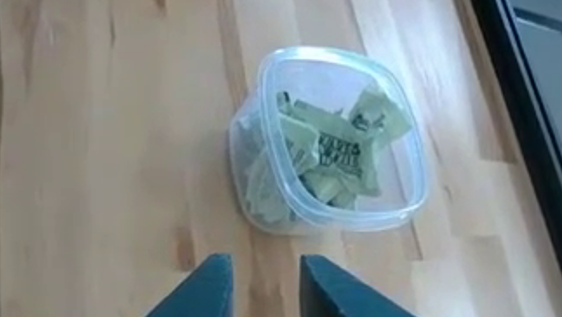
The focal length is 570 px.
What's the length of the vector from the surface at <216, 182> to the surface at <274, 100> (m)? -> 0.056m.
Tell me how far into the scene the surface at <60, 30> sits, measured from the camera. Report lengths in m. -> 0.267m.
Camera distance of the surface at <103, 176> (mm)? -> 248mm.
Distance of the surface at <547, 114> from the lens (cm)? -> 43.5cm.
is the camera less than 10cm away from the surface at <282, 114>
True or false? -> False.
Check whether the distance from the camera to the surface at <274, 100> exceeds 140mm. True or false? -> True.
